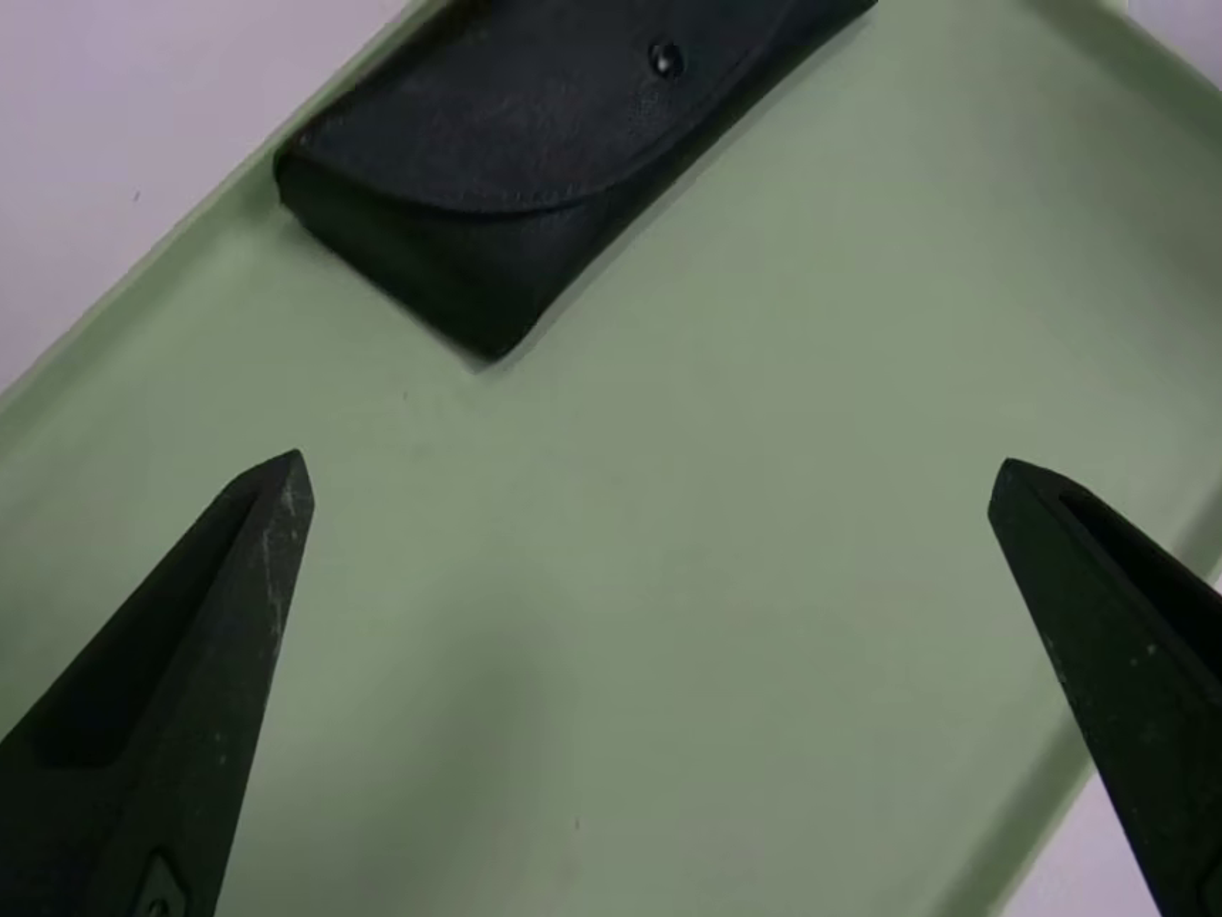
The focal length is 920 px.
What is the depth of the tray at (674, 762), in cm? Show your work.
Actual size ~ 27.6 cm
Edge pixels: (189, 218), (1066, 797)
Apparent size = sqrt((1066 - 189)**2 + (797 - 218)**2) = 1051 px
Depth = focal length * actual size / apparent size = 920 * 27.6 / 1051 = 24.2 cm
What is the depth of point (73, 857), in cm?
6.6
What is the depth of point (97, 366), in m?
0.237
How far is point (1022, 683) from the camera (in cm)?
24.4
